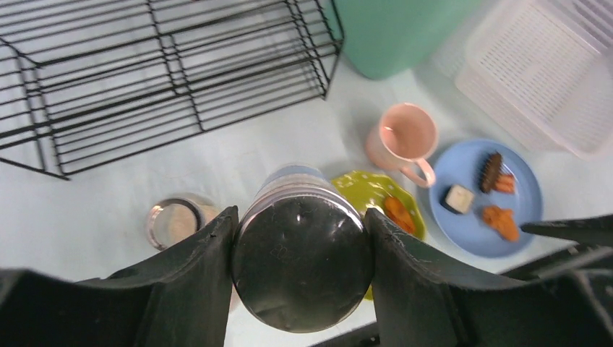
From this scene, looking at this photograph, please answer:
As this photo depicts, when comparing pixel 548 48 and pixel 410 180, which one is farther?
pixel 548 48

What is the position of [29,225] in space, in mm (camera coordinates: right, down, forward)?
(-408, 76, 450)

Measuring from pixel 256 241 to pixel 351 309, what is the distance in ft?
0.146

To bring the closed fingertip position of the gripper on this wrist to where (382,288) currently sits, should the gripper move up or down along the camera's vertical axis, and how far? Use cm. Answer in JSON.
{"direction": "down", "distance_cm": 2.4}

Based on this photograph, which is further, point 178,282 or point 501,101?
point 501,101

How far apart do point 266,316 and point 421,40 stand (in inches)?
17.19

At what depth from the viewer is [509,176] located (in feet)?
1.731

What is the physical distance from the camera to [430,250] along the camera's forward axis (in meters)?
0.092

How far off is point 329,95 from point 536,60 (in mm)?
413

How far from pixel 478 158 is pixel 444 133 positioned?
0.072 m

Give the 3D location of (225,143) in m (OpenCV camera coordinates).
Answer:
(-0.134, -0.049, 0.505)

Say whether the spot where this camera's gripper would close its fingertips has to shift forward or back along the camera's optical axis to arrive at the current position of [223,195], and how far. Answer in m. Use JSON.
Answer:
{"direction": "forward", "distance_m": 0.339}

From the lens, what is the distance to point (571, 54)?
604 mm

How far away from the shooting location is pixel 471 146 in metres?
0.531

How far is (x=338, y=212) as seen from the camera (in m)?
0.112

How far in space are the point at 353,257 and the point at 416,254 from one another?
0.094ft

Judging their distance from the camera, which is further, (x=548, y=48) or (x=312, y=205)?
(x=548, y=48)

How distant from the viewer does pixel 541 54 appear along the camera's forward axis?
59.7 cm

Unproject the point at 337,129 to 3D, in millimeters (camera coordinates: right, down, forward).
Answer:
(48, -76, 530)

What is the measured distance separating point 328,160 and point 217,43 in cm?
27.8

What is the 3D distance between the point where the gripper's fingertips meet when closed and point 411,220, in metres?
0.381

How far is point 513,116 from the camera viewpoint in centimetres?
49.2

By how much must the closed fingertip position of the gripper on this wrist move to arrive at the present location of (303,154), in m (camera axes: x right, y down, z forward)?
(-0.006, -0.051, 0.365)

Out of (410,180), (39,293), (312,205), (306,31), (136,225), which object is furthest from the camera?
(306,31)

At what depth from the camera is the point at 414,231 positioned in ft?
1.616

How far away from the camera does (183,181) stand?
48.6cm

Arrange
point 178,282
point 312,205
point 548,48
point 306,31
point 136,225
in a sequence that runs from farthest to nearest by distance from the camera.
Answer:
point 548,48, point 306,31, point 136,225, point 312,205, point 178,282
